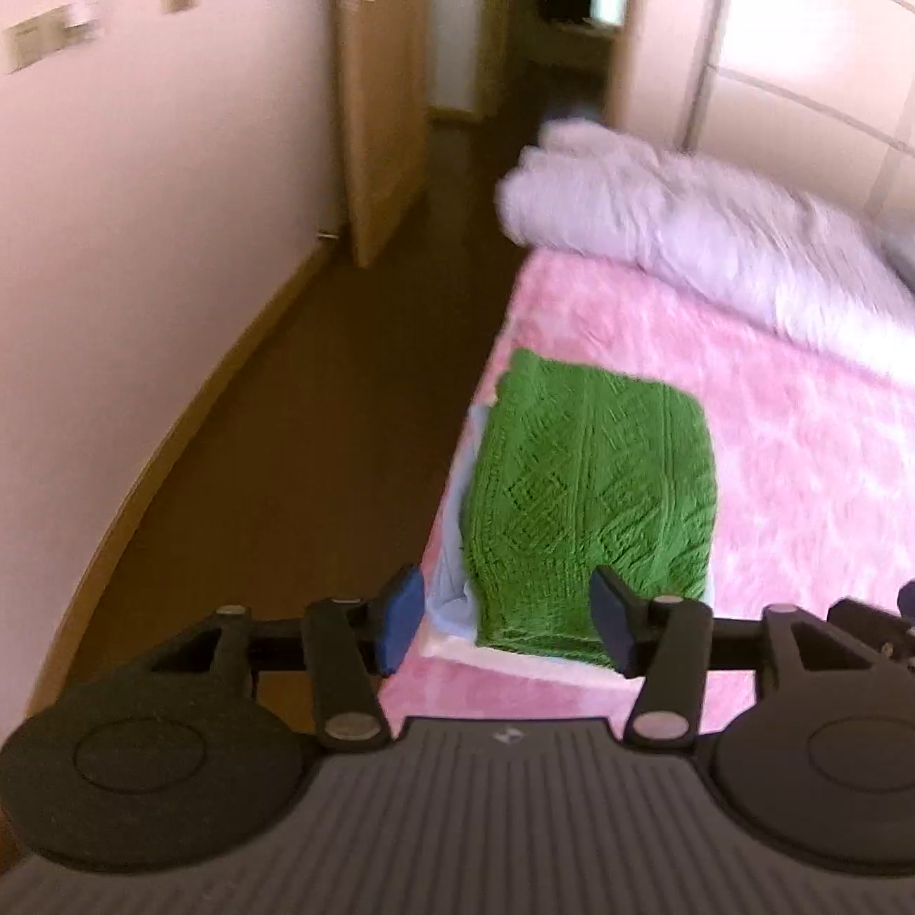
1. How wide should I open the fingers to get around the folded green knit sweater at 592,486 (metres)?
0.222 m.
2. For this image, determine the depth of the pink bed at 835,507. Use metres.
0.579 m.
3. Of the rolled lilac duvet at 694,219 and the folded green knit sweater at 592,486, which is a longer way from the camera?
The rolled lilac duvet.
